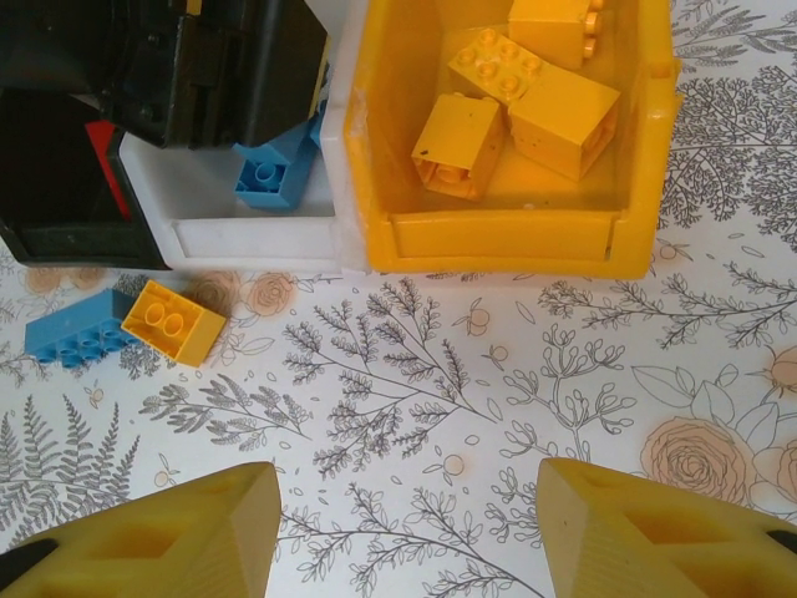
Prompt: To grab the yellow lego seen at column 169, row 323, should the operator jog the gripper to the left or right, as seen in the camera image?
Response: Left

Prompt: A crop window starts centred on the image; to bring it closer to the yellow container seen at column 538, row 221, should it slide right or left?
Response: Right

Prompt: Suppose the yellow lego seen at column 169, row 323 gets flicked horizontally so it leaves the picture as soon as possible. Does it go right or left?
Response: Left

